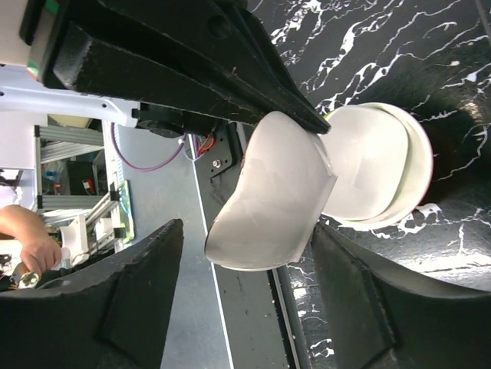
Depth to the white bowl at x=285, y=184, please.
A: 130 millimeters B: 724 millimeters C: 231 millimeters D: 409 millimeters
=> A: 130 millimeters
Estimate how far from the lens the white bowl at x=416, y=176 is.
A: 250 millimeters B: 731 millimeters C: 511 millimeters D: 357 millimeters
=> A: 250 millimeters
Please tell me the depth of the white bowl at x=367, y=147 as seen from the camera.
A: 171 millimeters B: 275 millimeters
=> B: 275 millimeters
